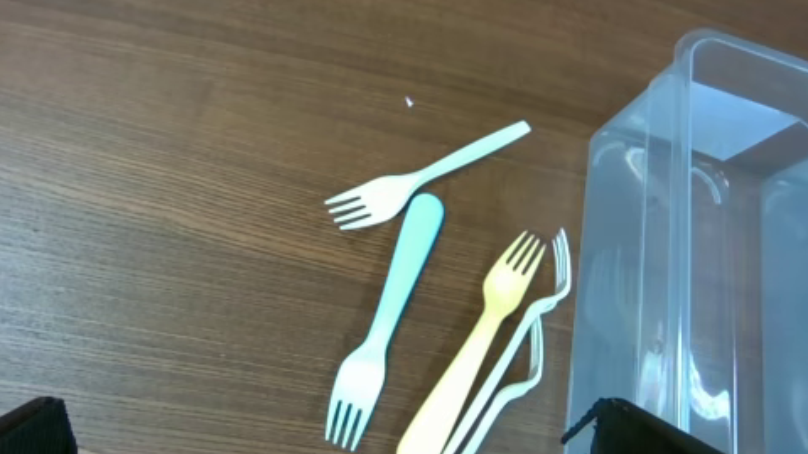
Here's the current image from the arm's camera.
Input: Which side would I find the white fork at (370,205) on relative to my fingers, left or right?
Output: right
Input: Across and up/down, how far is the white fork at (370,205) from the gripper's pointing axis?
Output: right by 2.3 centimeters; down by 6.2 centimeters
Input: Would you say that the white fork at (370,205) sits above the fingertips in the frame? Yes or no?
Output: yes
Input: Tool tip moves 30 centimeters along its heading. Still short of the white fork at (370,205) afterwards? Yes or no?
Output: no
